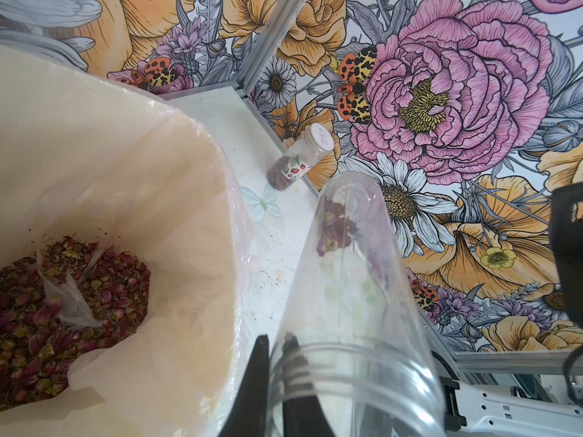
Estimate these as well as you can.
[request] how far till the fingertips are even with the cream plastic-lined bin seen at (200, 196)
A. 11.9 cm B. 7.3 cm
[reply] A
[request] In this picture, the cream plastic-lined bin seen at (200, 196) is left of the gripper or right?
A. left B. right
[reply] A
